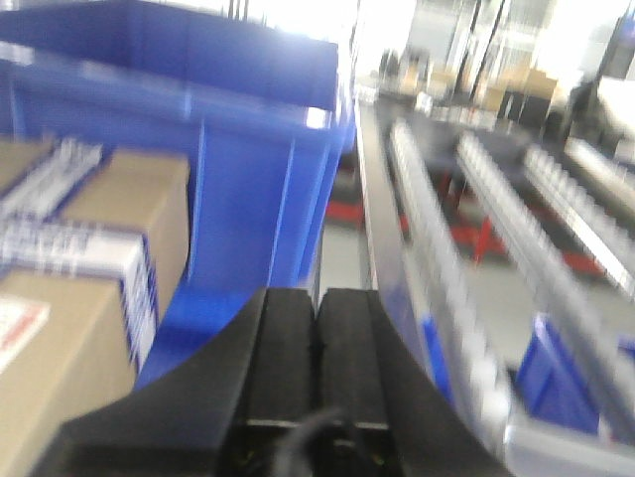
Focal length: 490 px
The boxes @ (130, 199) are how far from the camera? [centimetres] Number only. -> 32.2
What distance separates the spot at (388, 249) from the camera? [centimetres] Number only. -> 53.1
Estimate how far from the lens the spot at (84, 51) is. [centimetres] Number only. -> 61.4
What is the distance between the spot at (60, 118) and the spot at (388, 249), measured point to point? [centimetres] Number only. -> 33.5
Camera-to-spot at (594, 233) range? [centimetres] Number only. -> 81.5
How much farther from the camera is the spot at (162, 284) than the spot at (269, 337)? [centimetres] Number only. -> 25.0
What's the distance to the spot at (16, 196) from the camera position? [centimetres] Number only. -> 30.8
Estimate how far from the lens the spot at (60, 118) is. [centimetres] Number only. -> 35.9
